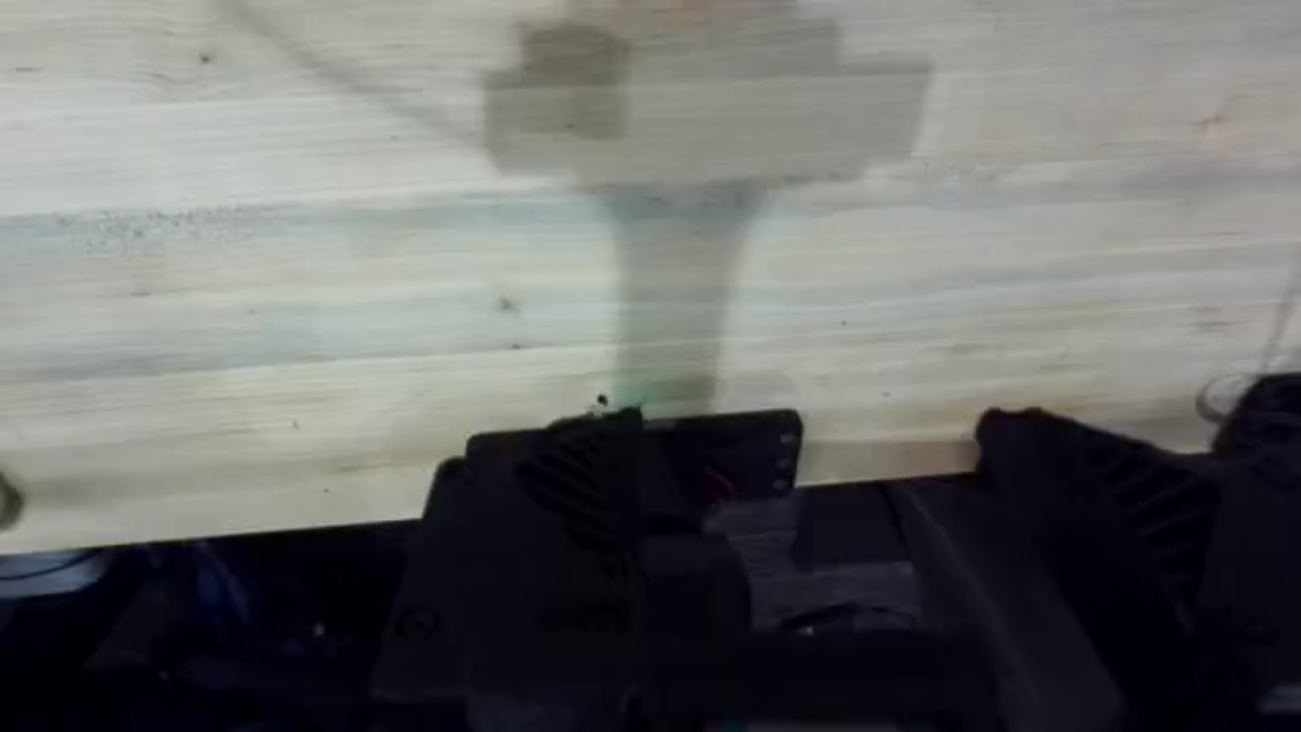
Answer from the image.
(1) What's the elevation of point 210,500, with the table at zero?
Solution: 0.0 centimetres
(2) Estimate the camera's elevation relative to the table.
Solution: 32.3 centimetres
